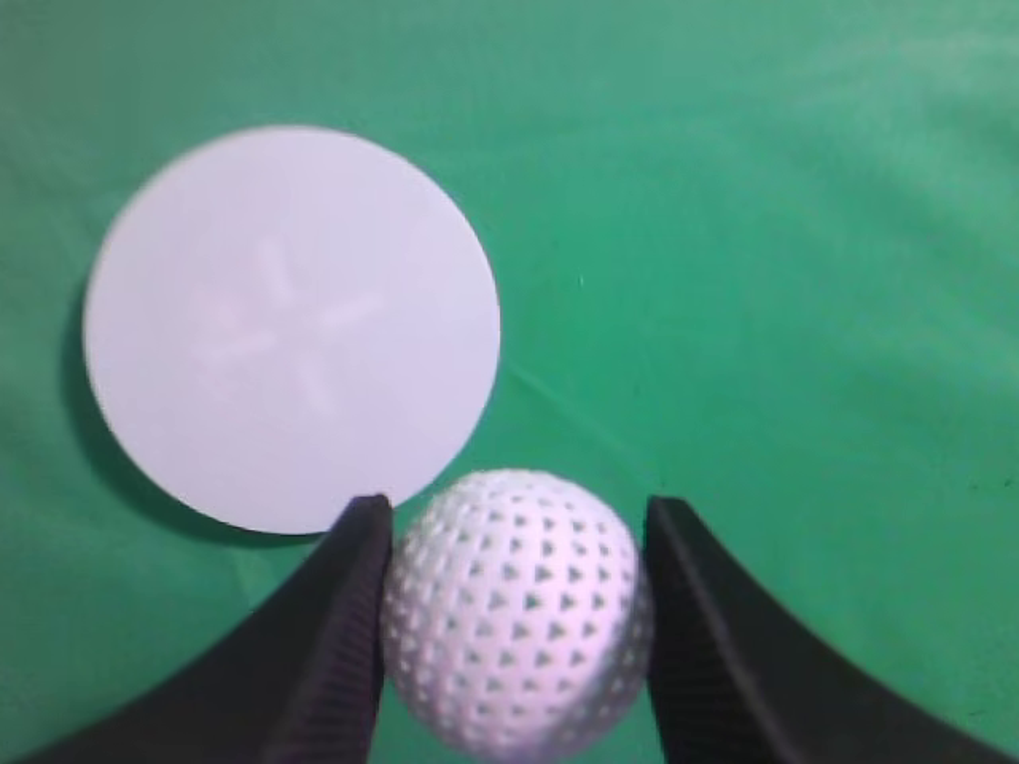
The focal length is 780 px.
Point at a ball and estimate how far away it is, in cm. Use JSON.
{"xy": [518, 611], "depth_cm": 9.5}
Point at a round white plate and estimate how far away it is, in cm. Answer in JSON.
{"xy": [290, 327], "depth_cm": 25.3}
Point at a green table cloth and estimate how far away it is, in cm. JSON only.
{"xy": [765, 287], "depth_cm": 24.4}
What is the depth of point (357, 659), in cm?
9.0
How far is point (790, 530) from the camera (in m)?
0.242
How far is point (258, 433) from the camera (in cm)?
25.3
